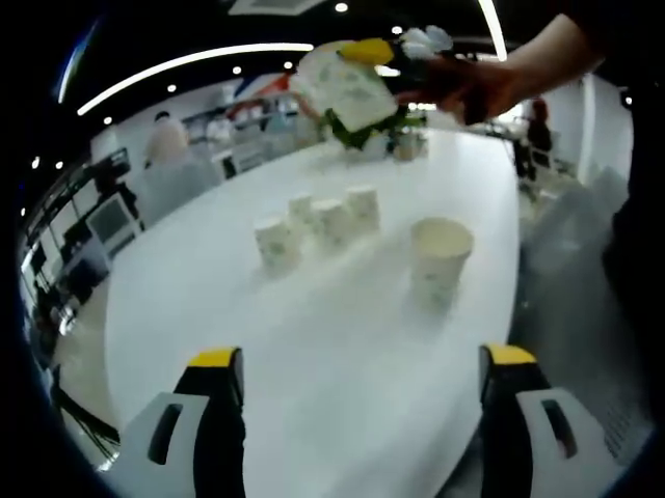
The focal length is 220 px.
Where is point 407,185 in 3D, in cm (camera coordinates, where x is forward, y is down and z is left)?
(57.8, -19.3, -14.4)

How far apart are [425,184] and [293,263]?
16.91 inches

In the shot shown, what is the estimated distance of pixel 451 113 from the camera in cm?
21.0

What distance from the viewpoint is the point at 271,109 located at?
3.869 meters

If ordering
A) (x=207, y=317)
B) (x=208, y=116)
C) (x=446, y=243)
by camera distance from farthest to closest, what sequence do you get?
(x=208, y=116) → (x=207, y=317) → (x=446, y=243)

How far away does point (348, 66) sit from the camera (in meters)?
0.140

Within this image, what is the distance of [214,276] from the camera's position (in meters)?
0.350

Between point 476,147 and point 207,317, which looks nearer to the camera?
point 207,317

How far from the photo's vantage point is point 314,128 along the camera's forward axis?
4.475 feet

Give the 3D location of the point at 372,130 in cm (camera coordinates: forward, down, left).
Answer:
(72.8, -46.4, -6.3)

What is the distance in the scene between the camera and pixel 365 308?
0.270m

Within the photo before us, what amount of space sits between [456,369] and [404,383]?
56 millimetres

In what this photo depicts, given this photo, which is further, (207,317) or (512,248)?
(512,248)

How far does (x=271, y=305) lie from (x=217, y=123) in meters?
4.632

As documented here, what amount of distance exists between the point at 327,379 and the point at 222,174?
2.870 meters

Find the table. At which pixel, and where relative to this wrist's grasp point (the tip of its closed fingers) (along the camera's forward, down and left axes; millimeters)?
(313, 343), offset (110, 51, 45)

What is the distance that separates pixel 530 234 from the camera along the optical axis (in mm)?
316

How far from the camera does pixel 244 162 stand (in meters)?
2.382
